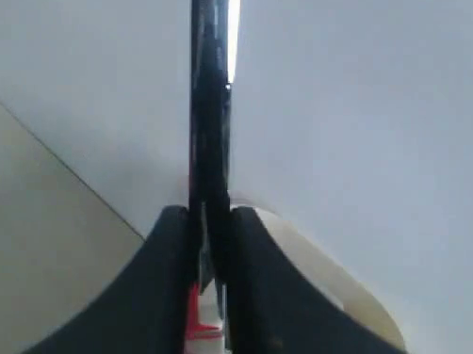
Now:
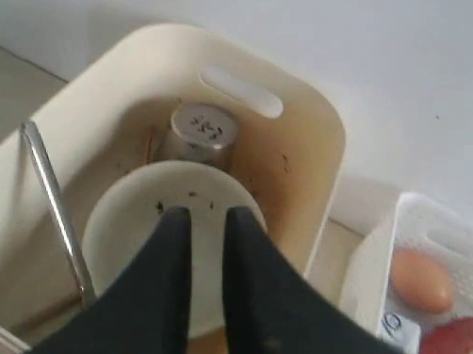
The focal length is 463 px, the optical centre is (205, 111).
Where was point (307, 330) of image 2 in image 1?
on the gripper
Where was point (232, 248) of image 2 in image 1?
on the gripper
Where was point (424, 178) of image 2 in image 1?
out of view
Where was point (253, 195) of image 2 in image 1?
out of view
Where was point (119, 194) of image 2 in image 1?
out of view
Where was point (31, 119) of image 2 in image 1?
hidden
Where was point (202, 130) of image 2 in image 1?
hidden
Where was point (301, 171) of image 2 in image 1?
out of view
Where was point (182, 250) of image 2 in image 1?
on the gripper
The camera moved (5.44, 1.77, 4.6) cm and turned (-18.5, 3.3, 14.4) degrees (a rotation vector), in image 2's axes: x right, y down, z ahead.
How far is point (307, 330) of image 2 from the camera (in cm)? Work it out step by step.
Match in image 1: it moves with the camera, so can't triangulate
Depth ≈ 6.7 cm
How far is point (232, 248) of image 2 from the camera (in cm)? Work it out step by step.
Match in image 1: it moves with the camera, so can't triangulate
Depth ≈ 9.4 cm
